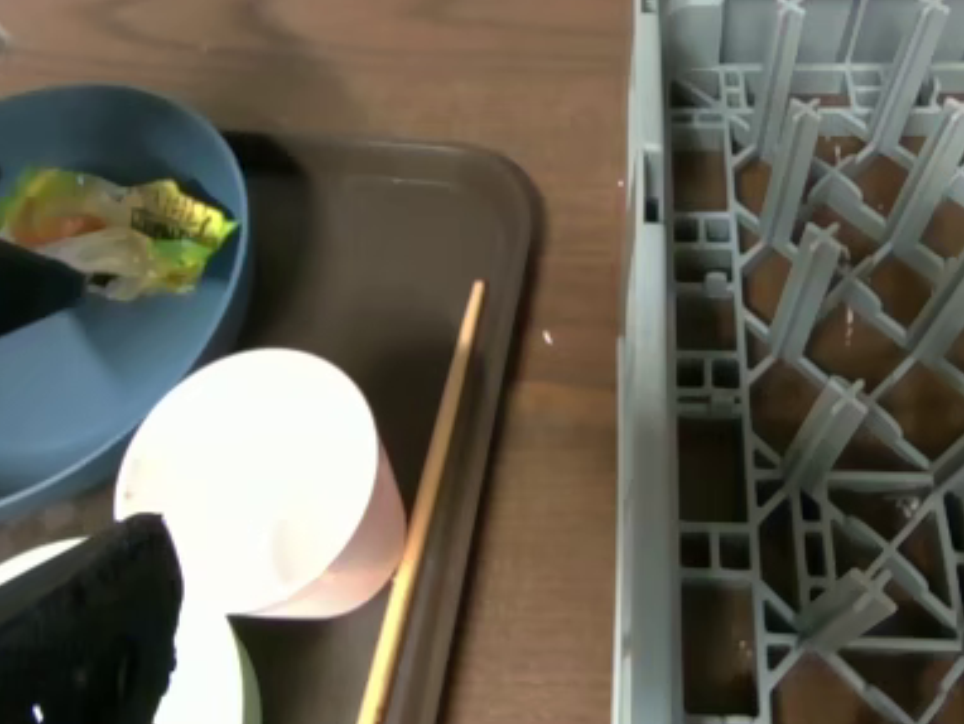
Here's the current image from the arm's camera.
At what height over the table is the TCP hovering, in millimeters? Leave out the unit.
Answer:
209
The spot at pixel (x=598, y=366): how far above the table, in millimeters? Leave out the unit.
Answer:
0
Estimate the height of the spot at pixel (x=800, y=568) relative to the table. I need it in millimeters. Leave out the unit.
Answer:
17
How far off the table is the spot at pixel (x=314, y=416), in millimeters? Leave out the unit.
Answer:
85
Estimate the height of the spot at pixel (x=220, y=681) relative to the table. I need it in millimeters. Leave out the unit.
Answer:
40
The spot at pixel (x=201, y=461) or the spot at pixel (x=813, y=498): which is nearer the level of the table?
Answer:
spot at pixel (x=813, y=498)
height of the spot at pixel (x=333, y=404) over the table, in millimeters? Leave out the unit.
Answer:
85
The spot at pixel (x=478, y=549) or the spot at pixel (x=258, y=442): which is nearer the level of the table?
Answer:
spot at pixel (x=478, y=549)
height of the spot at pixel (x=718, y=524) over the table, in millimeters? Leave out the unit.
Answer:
18
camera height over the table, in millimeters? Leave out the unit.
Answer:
308
